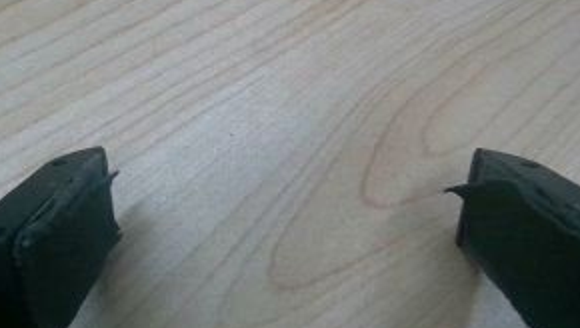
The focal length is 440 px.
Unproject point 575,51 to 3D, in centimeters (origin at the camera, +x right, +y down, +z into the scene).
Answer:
(8.2, -3.3, 13.4)

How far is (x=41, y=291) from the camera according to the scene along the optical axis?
6.2 centimetres

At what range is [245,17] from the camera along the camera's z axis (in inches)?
5.13

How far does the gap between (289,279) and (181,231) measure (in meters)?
0.03

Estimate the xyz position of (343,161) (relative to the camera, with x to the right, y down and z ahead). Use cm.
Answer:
(1.3, -0.1, 11.1)

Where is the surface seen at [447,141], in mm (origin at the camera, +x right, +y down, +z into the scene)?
(40, -6, 117)

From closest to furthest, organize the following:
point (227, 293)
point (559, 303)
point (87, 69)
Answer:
point (559, 303) < point (227, 293) < point (87, 69)

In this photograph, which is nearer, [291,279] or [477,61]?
[291,279]

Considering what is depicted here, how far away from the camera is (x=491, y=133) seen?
119 millimetres

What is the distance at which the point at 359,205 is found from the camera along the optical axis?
0.11 meters

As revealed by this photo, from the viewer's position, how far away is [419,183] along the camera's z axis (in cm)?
11.1

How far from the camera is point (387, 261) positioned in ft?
0.33

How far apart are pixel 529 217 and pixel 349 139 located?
4.9cm

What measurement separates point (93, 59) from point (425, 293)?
0.11 metres

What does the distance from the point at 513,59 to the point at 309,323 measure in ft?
0.31

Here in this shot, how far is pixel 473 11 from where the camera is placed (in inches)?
5.43

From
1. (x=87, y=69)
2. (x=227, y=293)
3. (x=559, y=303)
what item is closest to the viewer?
(x=559, y=303)

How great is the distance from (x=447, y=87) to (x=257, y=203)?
0.206 feet

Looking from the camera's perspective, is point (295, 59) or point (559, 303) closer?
point (559, 303)

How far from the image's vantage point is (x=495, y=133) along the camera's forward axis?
0.390ft

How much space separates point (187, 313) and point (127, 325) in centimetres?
1.3

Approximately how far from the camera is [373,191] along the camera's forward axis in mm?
109
